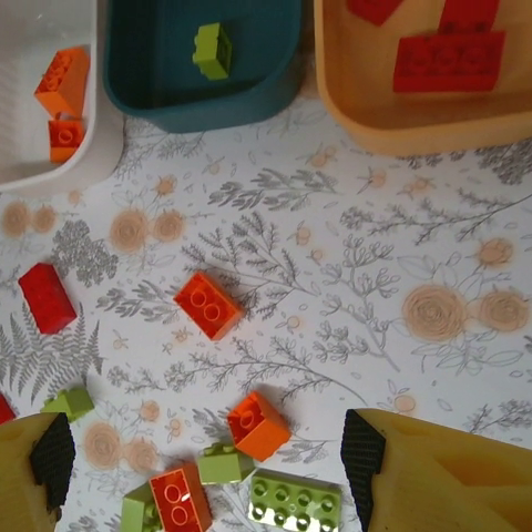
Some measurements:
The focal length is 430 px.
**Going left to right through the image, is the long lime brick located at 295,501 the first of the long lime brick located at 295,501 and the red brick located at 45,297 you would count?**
no

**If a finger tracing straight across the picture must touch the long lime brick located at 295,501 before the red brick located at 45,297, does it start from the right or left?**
right

